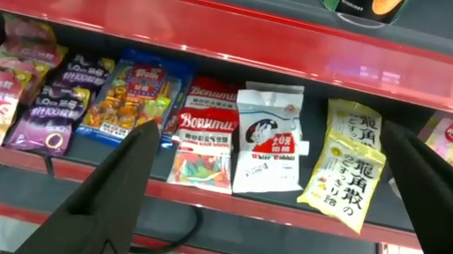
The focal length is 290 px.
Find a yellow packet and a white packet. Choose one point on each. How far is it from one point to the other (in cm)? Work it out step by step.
Yellow packet: at (338, 192), depth ≈ 58.6 cm
White packet: at (268, 168), depth ≈ 58.5 cm
Gap across the image ≈ 15.2 cm
Depth gap = 58.6 - 58.5 = 0.1 cm
Total distance = √(gap across the image² + depth gap²) = √(15.2² + 0.1²) = 15.2 cm
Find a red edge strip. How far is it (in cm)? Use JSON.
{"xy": [73, 171], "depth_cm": 57.5}
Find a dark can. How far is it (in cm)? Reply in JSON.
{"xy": [372, 0], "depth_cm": 20.0}
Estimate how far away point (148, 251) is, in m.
0.880
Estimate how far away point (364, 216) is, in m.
0.574
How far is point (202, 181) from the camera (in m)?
0.572
